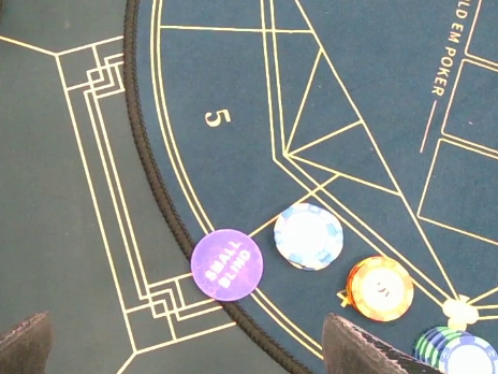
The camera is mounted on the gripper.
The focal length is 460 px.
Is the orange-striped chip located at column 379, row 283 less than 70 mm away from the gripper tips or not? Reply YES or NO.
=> NO.
